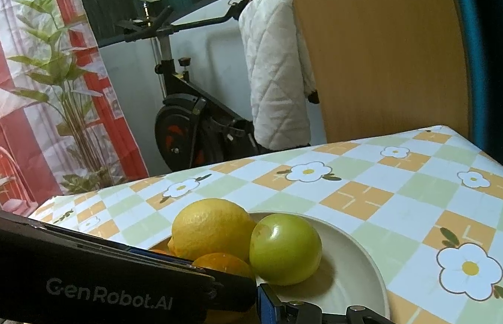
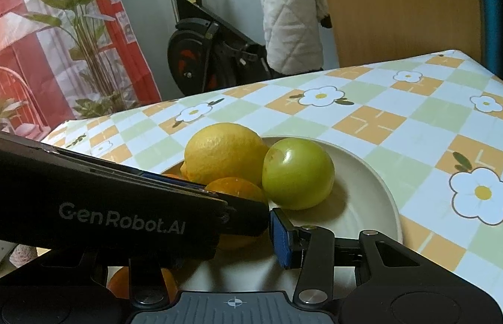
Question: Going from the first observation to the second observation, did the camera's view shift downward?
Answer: yes

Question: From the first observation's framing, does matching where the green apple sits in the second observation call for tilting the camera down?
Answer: yes

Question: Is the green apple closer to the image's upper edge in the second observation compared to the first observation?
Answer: yes

